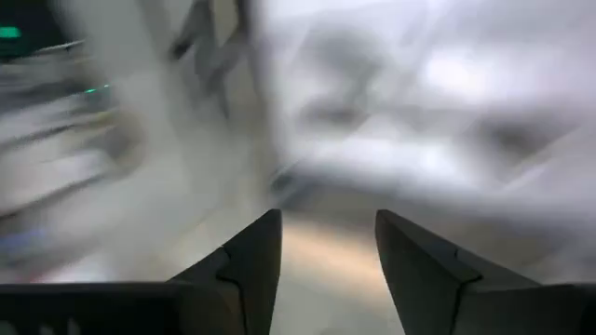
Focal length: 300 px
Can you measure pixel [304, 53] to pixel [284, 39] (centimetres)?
Around 3.0 cm.
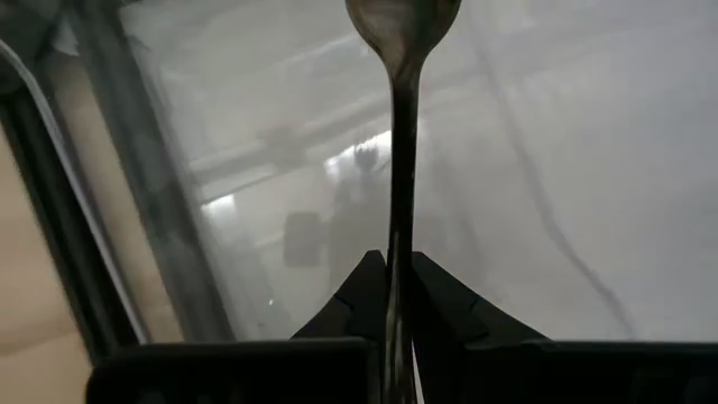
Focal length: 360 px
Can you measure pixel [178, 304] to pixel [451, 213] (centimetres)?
Around 20.6 cm.
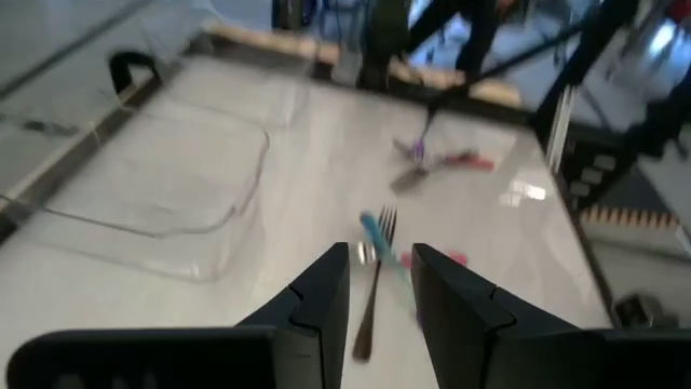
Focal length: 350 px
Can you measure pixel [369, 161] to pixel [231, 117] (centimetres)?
Around 25.1 cm.
